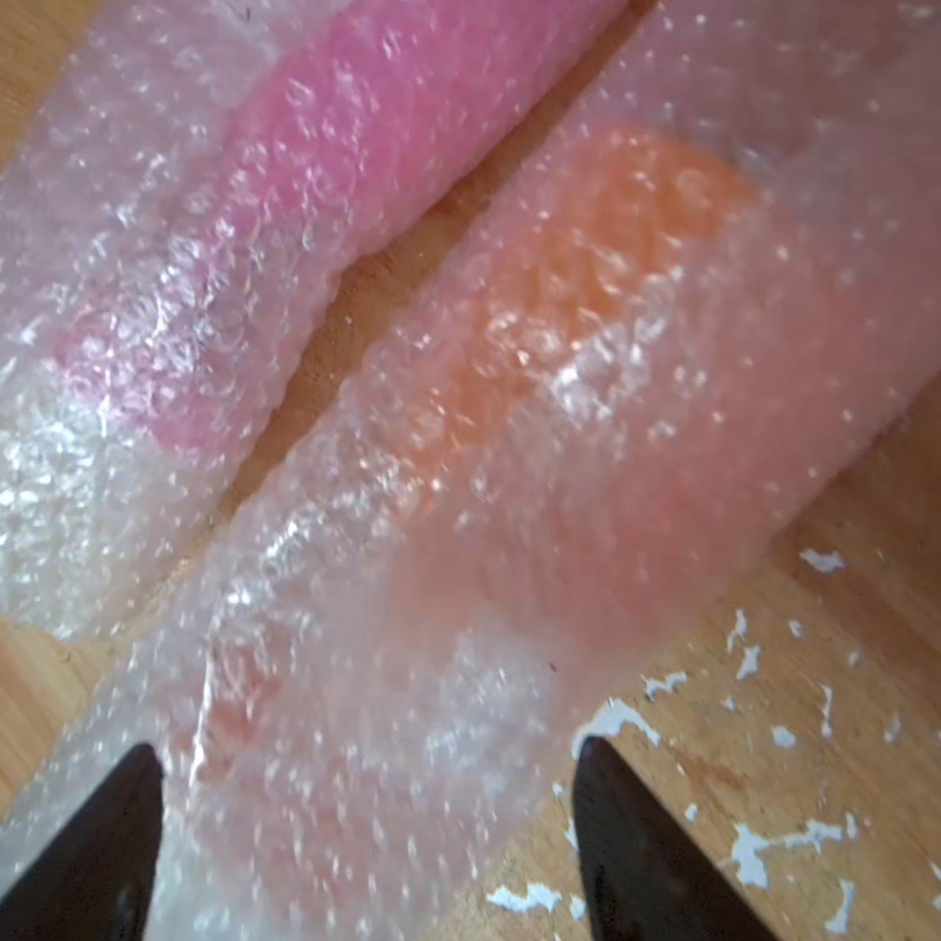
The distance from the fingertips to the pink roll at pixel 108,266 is 11 cm.
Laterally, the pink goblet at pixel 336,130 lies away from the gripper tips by 1 cm to the left.
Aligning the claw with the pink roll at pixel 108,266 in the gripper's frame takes 6 cm to the left and 5 cm up.
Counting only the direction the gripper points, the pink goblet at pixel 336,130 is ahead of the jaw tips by 9 cm.
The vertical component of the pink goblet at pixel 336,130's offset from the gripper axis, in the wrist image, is 8 cm up.
